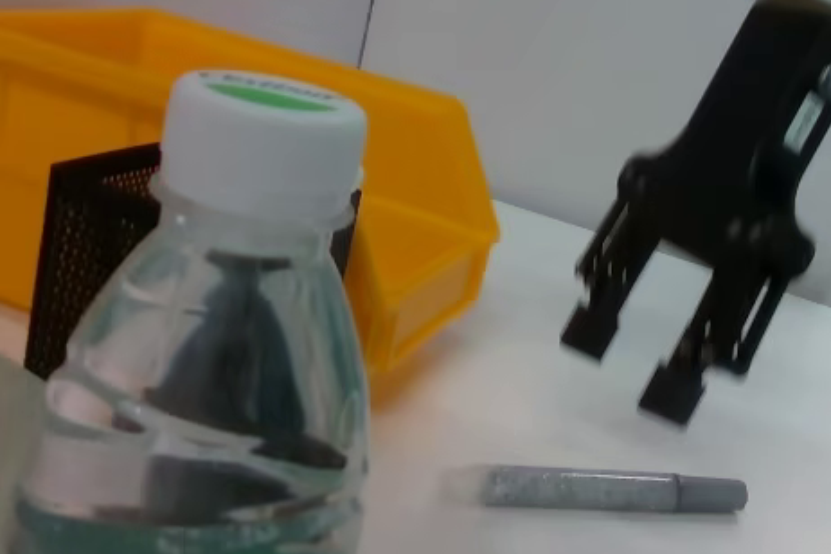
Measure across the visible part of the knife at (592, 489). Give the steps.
Real size: about 12.5 cm
Edges: (446, 484), (746, 495)
Apparent size = sqrt((746 - 446)^2 + (495 - 484)^2) = 300 px
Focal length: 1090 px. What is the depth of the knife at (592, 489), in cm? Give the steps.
Depth = focal length * real size / apparent size = 1090 * 12.5 / 300 = 45.4 cm
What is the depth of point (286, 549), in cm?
18.3
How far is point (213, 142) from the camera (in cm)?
17.0
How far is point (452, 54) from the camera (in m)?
0.853
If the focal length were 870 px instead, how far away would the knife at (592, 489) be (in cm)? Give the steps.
Depth = focal length * real size / apparent size = 870 * 12.5 / 300 = 36.2 cm
